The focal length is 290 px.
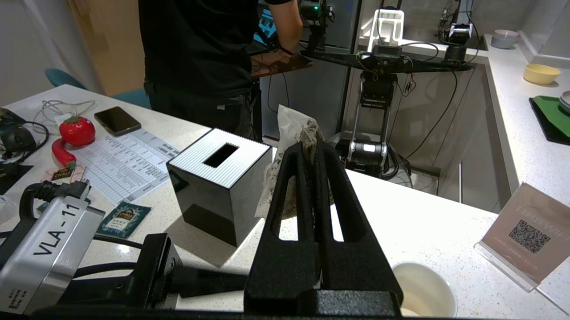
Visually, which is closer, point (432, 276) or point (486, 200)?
point (432, 276)

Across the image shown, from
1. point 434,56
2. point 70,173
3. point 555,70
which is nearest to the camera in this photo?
point 70,173

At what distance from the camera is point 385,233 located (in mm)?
550

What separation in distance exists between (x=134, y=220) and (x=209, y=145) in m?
0.234

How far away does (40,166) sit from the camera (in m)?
0.708

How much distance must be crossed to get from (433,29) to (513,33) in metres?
0.397

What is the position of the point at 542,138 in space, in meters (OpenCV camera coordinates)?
(0.747, -0.076, 0.799)

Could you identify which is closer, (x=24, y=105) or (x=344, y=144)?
(x=24, y=105)

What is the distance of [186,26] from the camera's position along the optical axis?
828 mm

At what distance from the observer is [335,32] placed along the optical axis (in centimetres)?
152.6

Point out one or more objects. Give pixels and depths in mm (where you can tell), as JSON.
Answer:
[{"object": "tea bag", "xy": [289, 129]}, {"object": "green sachet", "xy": [124, 218], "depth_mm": 579}, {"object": "tissue box", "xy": [220, 182], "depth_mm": 445}]

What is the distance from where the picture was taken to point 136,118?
0.889 metres

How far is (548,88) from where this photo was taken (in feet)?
3.466

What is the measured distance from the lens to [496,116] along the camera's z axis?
3.149 ft

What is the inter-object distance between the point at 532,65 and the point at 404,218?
3.595 feet

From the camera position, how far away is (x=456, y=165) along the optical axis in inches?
54.78

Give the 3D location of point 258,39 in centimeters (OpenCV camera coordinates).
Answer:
(-13.7, -69.7, 156.5)

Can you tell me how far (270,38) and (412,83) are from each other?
799 millimetres
